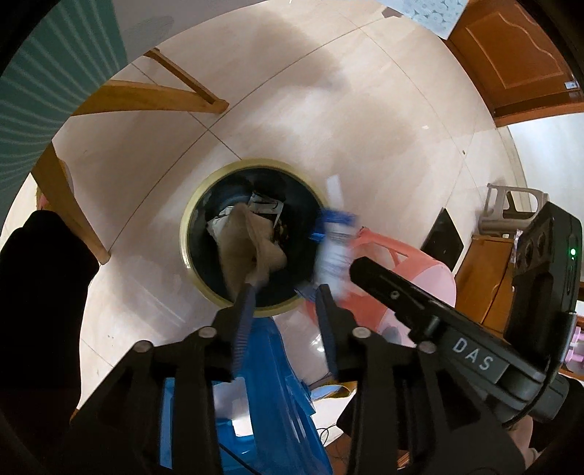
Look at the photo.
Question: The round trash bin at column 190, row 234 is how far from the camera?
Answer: 0.335 m

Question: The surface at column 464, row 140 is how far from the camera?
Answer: 0.847 m

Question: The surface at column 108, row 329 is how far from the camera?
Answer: 0.510 m

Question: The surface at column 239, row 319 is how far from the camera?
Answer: 0.093 m

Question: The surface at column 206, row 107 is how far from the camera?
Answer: 0.432 m

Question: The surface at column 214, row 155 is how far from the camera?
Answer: 0.583 m

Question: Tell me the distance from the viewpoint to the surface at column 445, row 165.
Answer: 0.794 m

